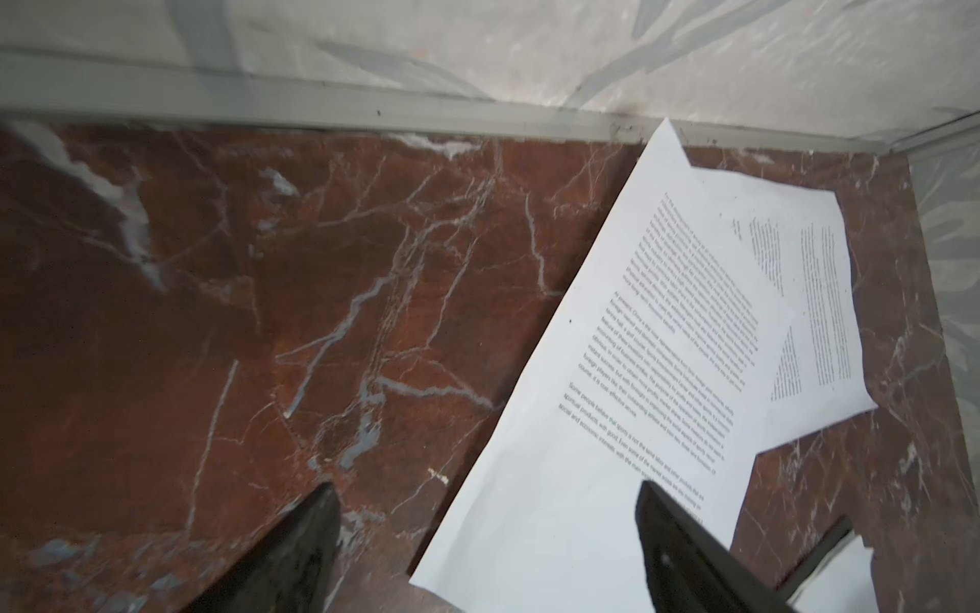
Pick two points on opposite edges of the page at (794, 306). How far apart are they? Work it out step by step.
True size ~ 21.5 cm
Edge pixels: (765, 181), (822, 427)
Apparent size = sqrt((822 - 765)**2 + (427 - 181)**2) = 253 px
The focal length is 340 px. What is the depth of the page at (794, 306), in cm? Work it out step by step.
Distance = focal length * true size / apparent size = 340 * 21.5 / 253 = 28.9 cm
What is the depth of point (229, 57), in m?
0.153
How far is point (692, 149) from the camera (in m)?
0.270
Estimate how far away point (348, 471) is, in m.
0.148
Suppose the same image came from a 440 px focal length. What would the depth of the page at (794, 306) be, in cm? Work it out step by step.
Distance = focal length * true size / apparent size = 440 * 21.5 / 253 = 37.4 cm
